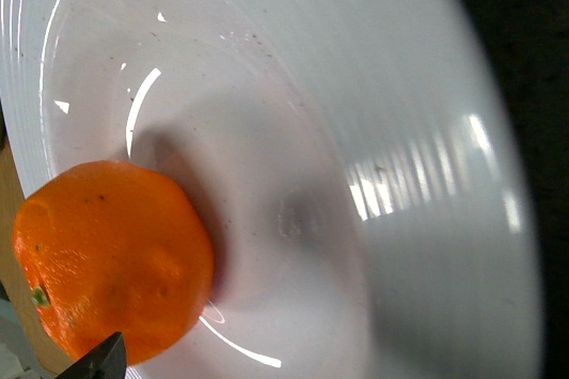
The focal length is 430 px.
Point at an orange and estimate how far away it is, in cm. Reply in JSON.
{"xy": [112, 243], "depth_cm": 13.0}
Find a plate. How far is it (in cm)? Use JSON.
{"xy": [416, 246], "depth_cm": 7.4}
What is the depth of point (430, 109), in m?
0.07
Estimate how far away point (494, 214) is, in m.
0.06
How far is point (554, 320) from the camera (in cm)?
7.9
